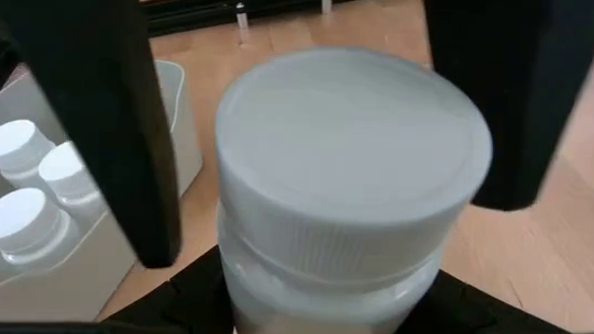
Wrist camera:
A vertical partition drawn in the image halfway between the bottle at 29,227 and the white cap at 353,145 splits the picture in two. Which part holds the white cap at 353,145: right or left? right
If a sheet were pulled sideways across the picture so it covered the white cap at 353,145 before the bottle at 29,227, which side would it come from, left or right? right
